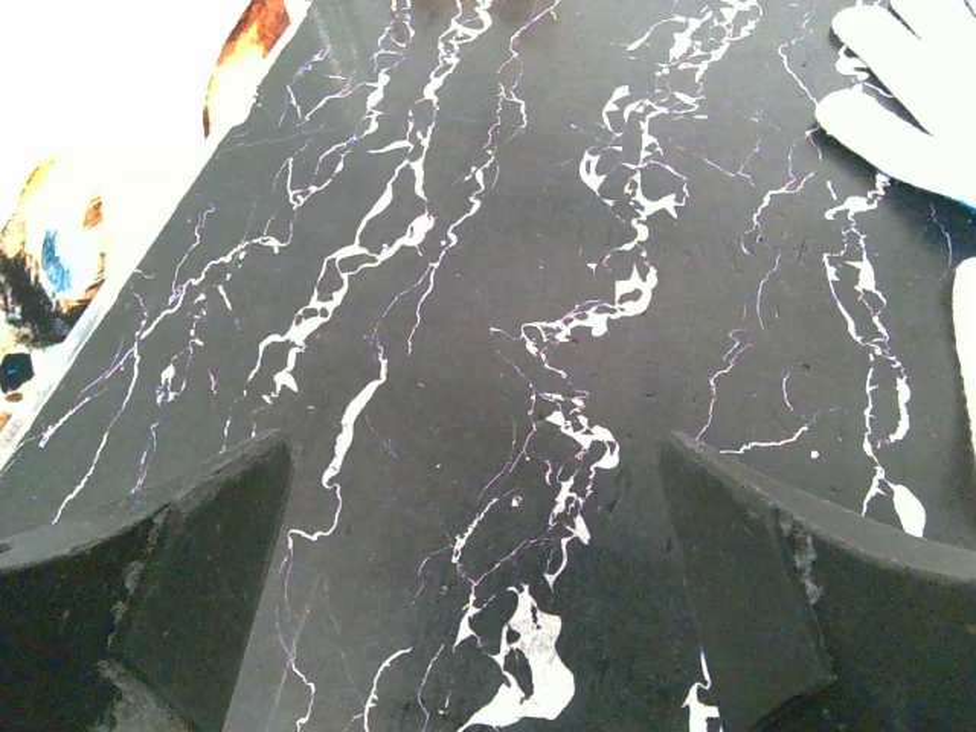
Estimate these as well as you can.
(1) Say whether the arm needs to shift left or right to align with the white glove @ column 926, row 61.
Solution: Right.
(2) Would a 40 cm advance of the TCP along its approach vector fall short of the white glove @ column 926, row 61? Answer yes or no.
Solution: No.
